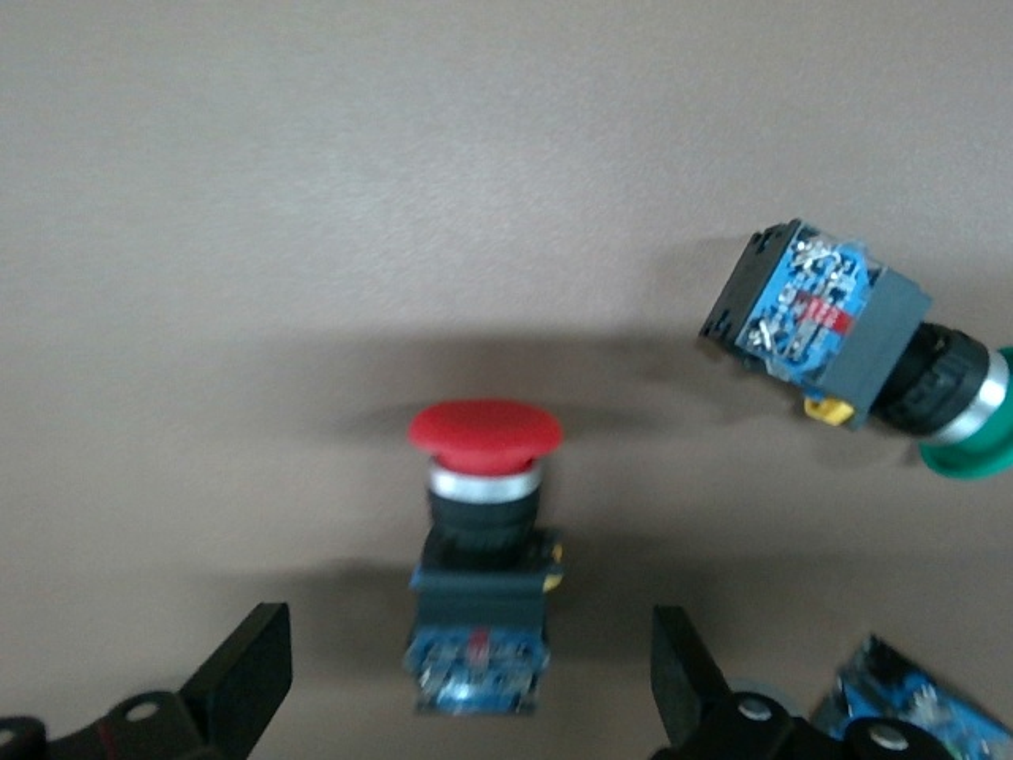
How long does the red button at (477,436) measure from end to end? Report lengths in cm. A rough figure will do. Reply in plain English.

The longest measurement of the red button at (477,436) is around 4 centimetres.

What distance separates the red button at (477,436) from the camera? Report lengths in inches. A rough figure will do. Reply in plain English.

From the viewpoint of this photo, the red button at (477,436) is 6 inches away.

